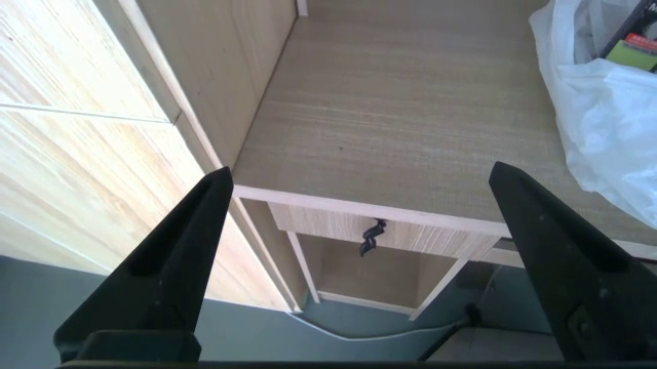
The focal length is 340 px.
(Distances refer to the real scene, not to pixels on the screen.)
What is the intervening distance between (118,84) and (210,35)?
0.305ft

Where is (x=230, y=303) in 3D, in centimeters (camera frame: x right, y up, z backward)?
(-29.9, -34.4, -100.3)

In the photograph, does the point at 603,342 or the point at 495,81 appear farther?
the point at 495,81

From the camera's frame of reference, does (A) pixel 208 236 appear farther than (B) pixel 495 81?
No

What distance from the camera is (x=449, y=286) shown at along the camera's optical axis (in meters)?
0.991

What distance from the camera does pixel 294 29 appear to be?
0.513 m

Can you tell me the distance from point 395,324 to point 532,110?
2.379ft

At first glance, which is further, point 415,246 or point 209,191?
point 415,246

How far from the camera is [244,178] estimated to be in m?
0.380

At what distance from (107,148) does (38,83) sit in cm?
8.0

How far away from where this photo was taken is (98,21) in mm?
203

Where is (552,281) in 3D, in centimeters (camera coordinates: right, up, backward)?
(6.2, -2.6, -9.3)

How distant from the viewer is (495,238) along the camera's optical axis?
401 mm

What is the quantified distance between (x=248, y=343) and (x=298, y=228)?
0.630 meters

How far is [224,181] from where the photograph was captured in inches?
4.80

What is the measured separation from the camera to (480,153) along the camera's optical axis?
1.264 ft

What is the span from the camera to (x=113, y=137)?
31.0cm
